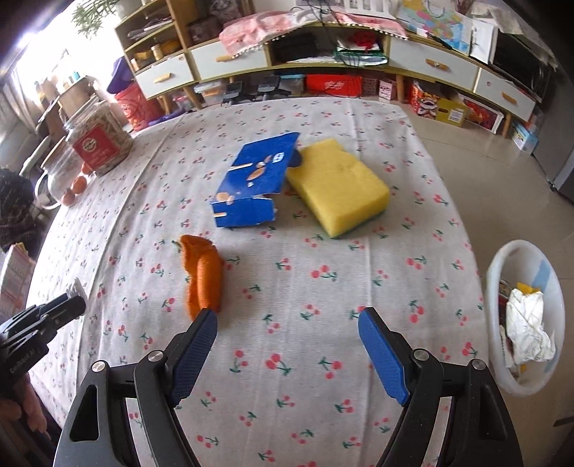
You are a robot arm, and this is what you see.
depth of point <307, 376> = 13.3 cm.
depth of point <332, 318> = 15.0 cm.
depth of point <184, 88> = 86.3 cm.
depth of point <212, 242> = 19.3 cm.
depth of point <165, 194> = 23.6 cm.
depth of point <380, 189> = 15.7 cm.
